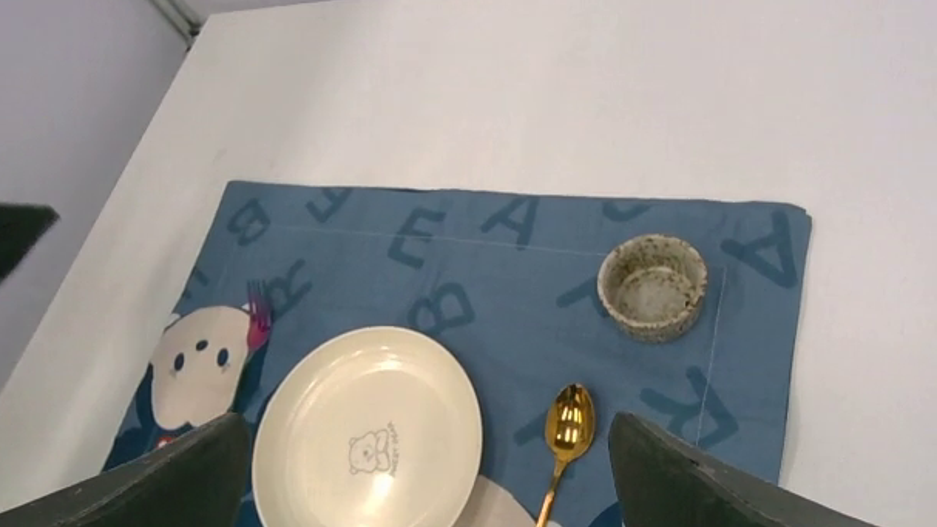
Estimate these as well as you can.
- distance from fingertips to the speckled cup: 35.2 cm
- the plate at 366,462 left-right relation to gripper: left
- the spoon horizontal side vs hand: right
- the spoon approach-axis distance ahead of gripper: 14.4 cm
